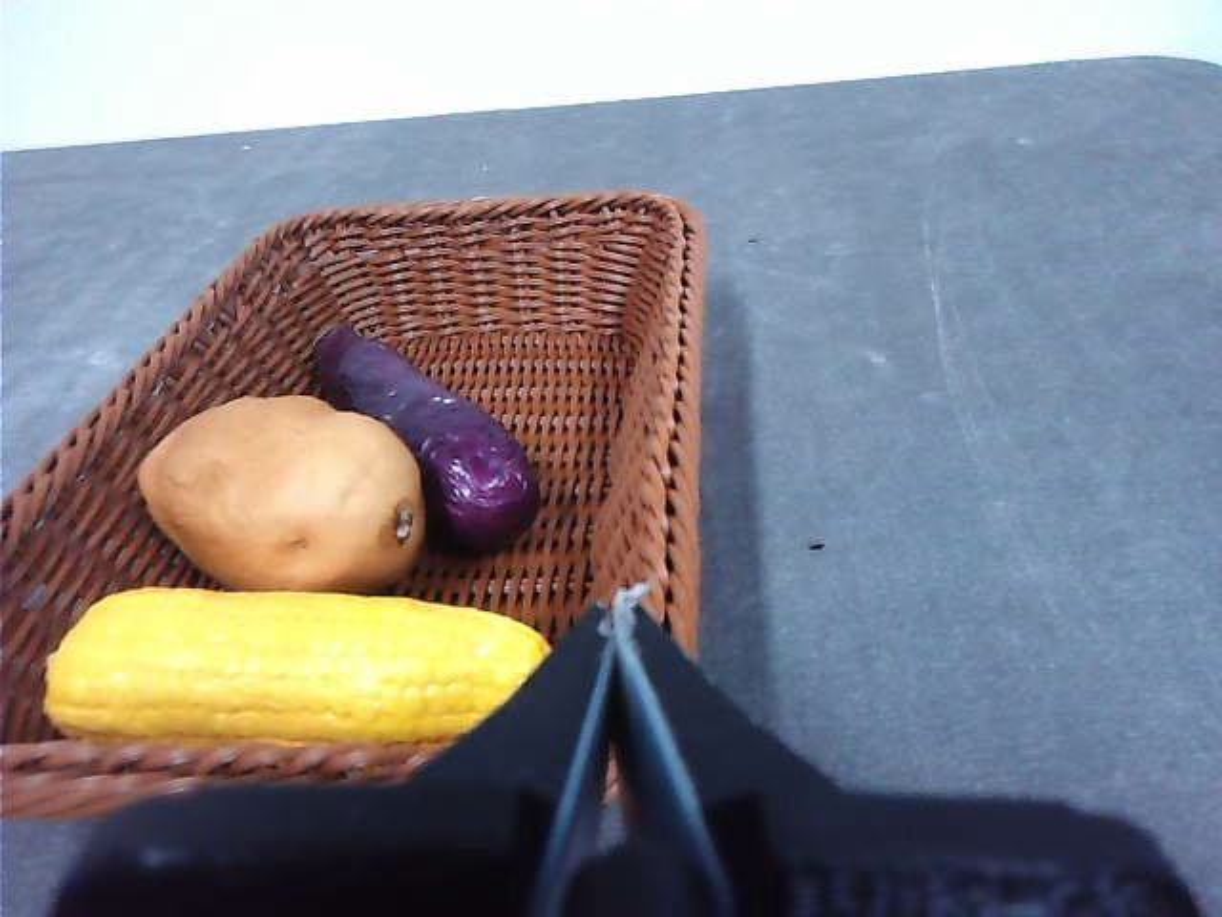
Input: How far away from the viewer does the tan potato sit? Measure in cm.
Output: approx. 22.6 cm
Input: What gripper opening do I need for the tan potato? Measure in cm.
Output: approx. 8.0 cm
